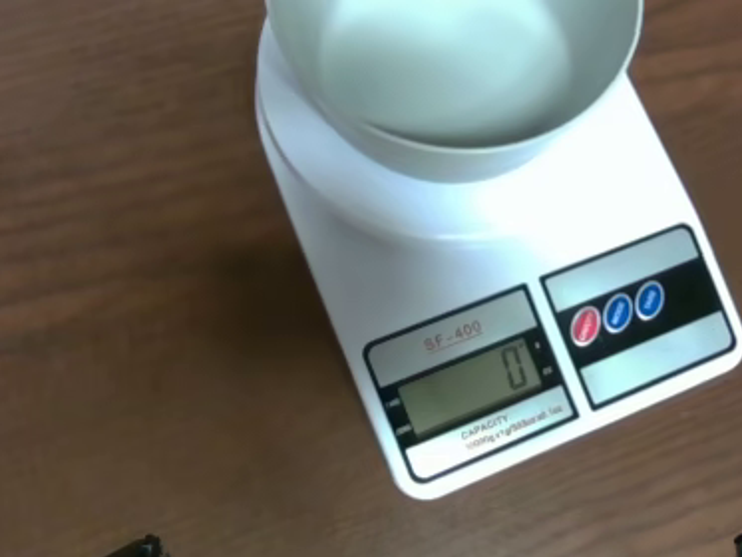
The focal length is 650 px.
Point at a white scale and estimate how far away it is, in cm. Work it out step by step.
Pixel: (526, 297)
Opposite edges: (314, 278), (658, 140)
Size in pixels = √((658 - 314)² + (278 - 140)²) = 371 px
Physical size ≈ 15.0 cm
Depth = focal length · physical size / size in pixels = 650 · 15.0 / 371 = 26.3 cm
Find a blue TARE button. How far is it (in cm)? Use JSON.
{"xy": [649, 299], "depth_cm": 25.5}
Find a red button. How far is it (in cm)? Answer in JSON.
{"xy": [583, 329], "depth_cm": 25.0}
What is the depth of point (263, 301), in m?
0.258
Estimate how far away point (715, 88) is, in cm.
30.1
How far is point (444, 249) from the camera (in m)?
0.246
